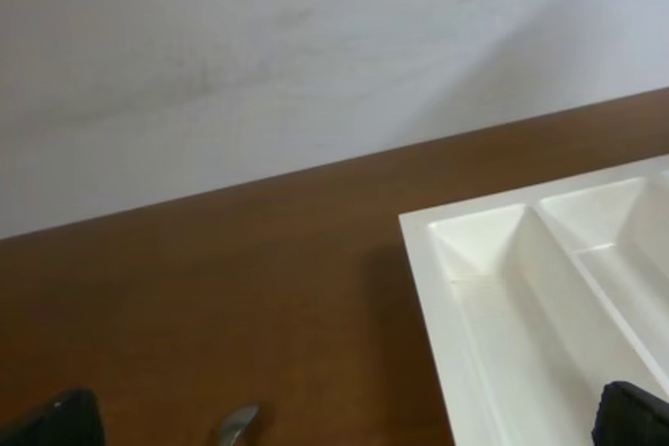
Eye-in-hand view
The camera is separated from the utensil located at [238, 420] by 31.7 cm.
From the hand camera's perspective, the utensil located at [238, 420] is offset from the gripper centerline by 17.2 cm down.
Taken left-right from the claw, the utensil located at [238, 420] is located 6.9 cm to the left.
